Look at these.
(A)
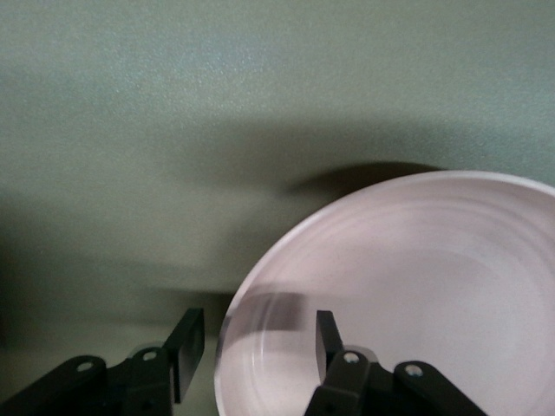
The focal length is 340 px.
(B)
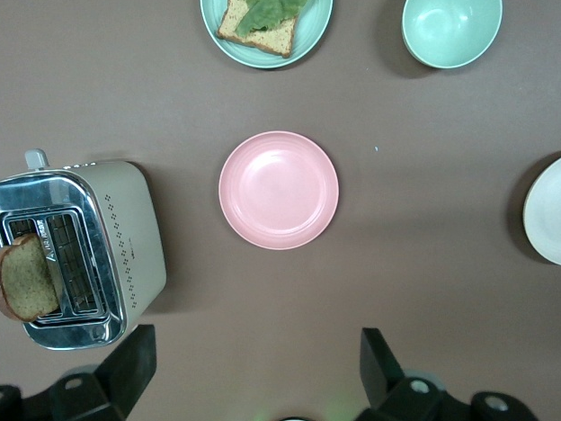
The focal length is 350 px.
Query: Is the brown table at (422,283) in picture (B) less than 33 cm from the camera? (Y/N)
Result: N
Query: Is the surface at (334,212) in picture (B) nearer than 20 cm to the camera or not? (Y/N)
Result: N
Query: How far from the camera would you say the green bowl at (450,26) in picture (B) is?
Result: 52.0 cm
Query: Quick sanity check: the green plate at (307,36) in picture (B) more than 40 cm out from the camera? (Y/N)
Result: Y
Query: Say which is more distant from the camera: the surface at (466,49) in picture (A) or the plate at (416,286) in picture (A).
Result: The plate at (416,286) in picture (A)
